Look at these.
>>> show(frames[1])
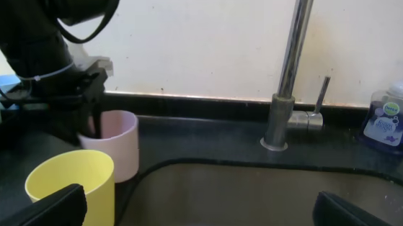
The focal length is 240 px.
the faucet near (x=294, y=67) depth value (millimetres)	354
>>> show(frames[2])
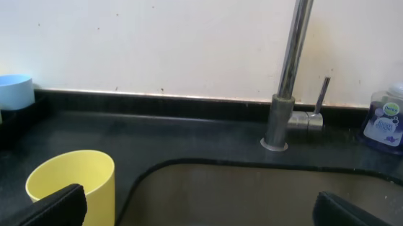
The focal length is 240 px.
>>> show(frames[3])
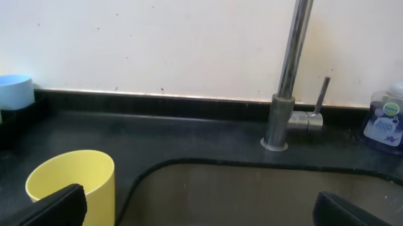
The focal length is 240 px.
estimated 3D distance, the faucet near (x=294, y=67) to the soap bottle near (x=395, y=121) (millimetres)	201
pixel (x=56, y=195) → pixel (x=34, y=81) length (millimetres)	519
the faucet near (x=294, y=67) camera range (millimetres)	355
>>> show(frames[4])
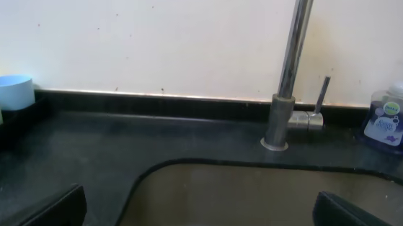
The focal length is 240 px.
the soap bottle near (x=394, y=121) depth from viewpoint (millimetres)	384
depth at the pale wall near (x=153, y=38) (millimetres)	449
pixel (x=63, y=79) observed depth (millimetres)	491
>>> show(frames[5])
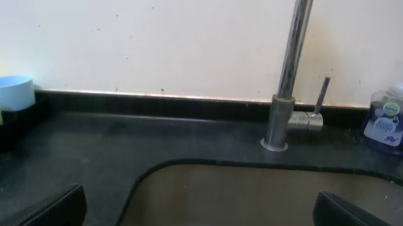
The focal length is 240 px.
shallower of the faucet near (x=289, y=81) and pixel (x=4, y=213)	pixel (x=4, y=213)
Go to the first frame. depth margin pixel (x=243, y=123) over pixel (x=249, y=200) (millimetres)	116
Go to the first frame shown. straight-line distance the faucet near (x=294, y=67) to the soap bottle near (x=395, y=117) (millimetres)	198
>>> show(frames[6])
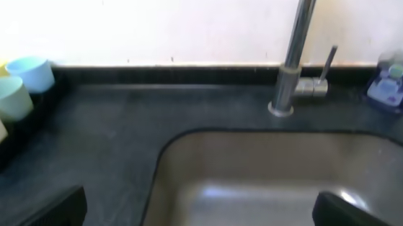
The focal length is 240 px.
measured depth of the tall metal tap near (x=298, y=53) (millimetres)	376
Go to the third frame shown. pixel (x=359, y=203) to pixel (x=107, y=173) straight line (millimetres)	367
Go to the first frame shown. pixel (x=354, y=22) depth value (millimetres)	417
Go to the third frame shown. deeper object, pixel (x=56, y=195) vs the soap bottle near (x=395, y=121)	soap bottle near (x=395, y=121)
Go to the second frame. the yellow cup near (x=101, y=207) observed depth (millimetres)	215
